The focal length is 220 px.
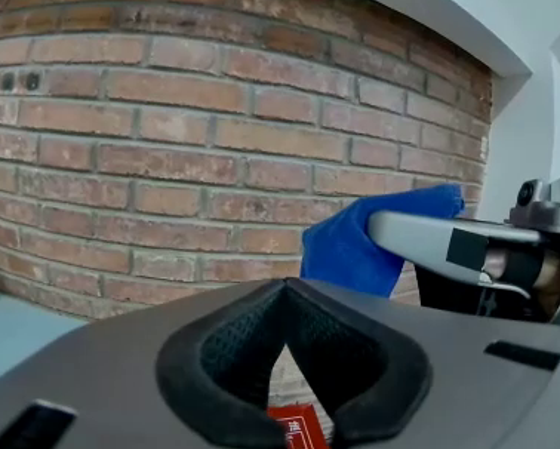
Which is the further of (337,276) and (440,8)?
(440,8)

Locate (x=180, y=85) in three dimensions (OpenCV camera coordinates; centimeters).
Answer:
(-16.3, -21.4, 29.3)

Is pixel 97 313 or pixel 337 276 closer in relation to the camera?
pixel 337 276

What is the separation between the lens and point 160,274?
385 mm

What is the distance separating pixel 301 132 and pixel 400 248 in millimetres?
290

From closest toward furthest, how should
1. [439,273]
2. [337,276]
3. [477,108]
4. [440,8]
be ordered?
[439,273], [337,276], [440,8], [477,108]

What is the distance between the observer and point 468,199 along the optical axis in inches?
20.98

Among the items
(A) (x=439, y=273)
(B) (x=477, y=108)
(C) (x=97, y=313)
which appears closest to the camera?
(A) (x=439, y=273)

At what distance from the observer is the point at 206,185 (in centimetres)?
35.5

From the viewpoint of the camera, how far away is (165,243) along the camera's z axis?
36.9 cm

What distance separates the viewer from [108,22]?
0.733ft

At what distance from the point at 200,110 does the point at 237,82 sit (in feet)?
0.252

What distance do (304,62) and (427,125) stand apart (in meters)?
0.322

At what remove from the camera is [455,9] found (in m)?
0.225

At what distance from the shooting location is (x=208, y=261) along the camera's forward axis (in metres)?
0.397

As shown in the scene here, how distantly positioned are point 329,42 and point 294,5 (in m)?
0.096

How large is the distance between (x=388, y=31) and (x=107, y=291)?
2.530 feet

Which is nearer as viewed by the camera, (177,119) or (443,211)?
(443,211)

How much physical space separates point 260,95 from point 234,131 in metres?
0.074

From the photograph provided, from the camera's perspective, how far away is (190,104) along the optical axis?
1.008 ft

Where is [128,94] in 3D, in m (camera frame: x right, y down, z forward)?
(-0.248, -0.196, 0.278)

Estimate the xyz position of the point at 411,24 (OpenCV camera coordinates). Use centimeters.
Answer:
(30.2, -43.3, 32.8)

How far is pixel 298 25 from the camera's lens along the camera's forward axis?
294 millimetres
